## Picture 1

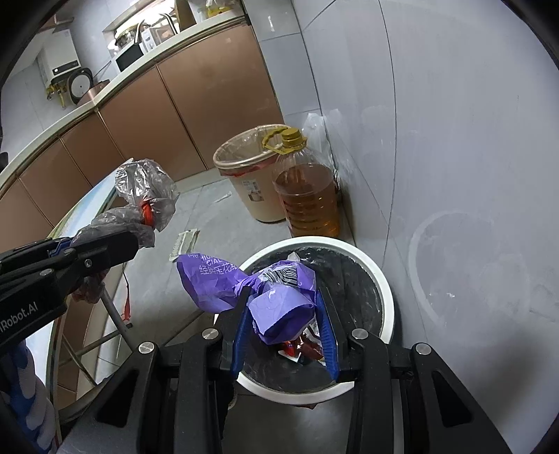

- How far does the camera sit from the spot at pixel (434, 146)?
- 11.3 centimetres
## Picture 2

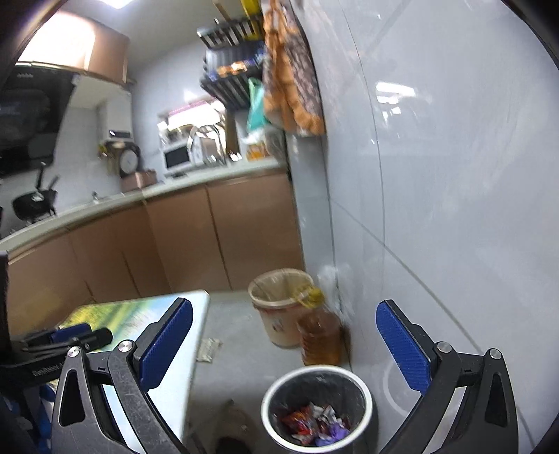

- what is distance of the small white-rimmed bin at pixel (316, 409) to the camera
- 46.5 centimetres
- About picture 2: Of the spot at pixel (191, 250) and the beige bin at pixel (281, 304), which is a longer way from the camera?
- The spot at pixel (191, 250)
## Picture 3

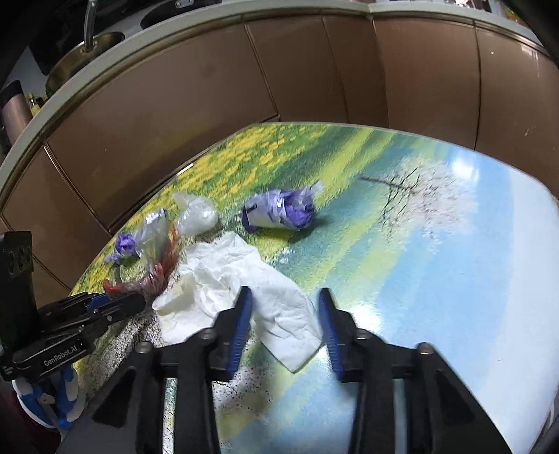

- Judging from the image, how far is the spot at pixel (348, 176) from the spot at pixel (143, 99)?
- 47.4 centimetres
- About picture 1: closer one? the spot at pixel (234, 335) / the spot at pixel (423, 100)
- The spot at pixel (234, 335)
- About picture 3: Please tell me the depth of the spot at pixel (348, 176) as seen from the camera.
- 21.1 centimetres
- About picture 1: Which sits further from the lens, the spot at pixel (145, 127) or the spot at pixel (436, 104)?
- The spot at pixel (145, 127)
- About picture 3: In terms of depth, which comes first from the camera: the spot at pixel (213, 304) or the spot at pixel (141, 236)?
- The spot at pixel (213, 304)
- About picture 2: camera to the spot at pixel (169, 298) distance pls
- 53.8 centimetres
